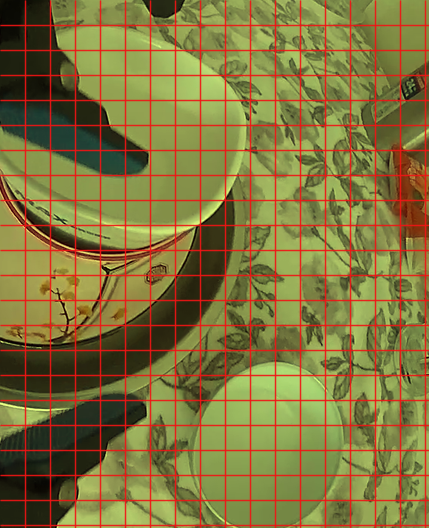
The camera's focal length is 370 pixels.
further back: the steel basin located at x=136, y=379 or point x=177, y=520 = point x=177, y=520
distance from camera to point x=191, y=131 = 0.178 m
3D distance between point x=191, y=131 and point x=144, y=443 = 0.194 m
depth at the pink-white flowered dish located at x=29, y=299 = 0.187 m
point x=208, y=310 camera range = 0.208 m
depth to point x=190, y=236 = 0.222 m
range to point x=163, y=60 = 0.168 m
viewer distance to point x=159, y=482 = 0.216 m
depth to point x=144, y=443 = 0.222 m
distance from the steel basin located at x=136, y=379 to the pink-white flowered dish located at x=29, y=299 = 0.076 m
